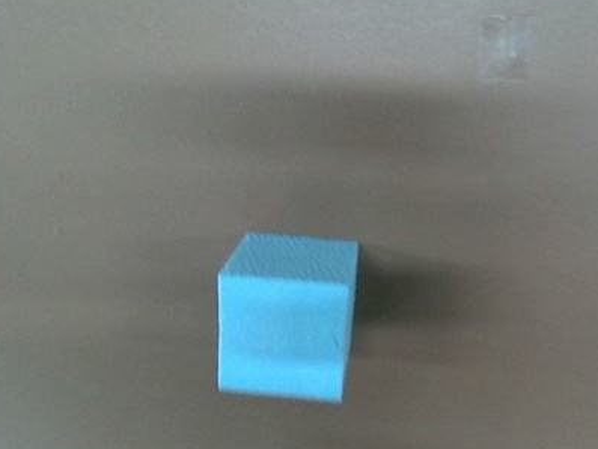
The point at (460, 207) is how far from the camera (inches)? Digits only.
12.0
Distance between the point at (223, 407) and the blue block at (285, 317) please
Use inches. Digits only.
4.9
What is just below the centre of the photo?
It is a light blue cube-shaped block.
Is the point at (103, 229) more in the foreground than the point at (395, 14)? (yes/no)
No
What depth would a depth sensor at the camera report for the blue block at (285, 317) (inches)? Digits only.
10.9
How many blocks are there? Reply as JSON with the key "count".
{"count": 1}
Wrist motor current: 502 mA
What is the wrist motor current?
The wrist motor current is 502 mA.
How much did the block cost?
The photo doesn't show what the block cost, so I can't tell.
